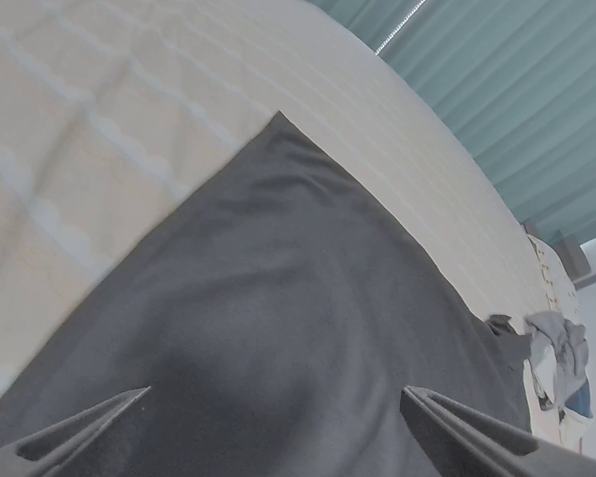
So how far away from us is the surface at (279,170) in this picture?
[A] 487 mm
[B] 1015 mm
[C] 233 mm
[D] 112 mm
C
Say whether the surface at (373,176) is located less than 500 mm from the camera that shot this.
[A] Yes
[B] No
A
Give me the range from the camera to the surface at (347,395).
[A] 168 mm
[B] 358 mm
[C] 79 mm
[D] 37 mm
A
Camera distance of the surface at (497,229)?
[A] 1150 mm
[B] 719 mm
B
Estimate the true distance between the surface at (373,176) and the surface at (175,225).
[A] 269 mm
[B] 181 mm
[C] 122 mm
A
